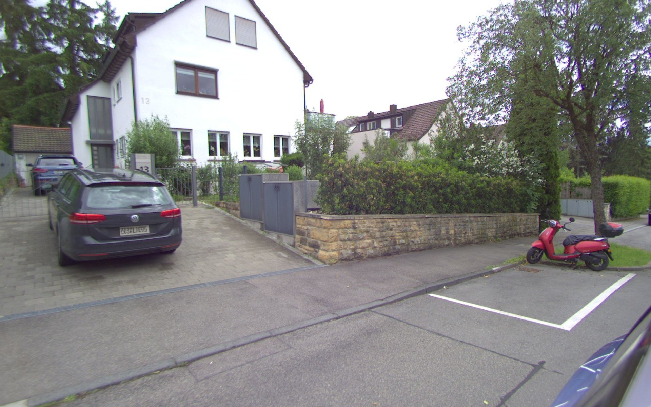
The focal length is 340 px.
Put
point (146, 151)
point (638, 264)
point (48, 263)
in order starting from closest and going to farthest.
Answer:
point (48, 263)
point (638, 264)
point (146, 151)

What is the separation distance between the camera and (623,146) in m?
48.5

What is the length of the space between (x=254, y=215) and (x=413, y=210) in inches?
174

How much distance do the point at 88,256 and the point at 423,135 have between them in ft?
97.1

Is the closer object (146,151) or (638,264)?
(638,264)

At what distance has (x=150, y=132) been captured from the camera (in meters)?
12.2

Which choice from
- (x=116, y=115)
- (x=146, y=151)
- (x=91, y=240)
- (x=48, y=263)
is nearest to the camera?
(x=91, y=240)

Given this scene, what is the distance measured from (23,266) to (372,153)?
17.8 meters

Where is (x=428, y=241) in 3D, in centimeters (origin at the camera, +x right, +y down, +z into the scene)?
(289, 109, 906)

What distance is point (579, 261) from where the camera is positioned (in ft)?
25.9

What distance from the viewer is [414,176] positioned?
30.0ft

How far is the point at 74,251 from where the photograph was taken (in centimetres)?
482

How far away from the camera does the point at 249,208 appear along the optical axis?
30.7ft

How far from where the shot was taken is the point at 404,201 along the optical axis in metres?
8.46

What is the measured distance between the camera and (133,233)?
17.2 ft

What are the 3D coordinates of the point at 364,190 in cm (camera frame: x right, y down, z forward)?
(97, -21, 756)

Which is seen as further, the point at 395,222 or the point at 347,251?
the point at 395,222

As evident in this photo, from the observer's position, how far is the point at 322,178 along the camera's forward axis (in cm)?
728

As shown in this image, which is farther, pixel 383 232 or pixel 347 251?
pixel 383 232

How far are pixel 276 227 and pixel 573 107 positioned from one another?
8.82 meters

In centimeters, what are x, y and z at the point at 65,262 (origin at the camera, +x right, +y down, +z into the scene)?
(-399, 94, 525)

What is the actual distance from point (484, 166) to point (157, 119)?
15.1 meters

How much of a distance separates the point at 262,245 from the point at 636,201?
31870mm
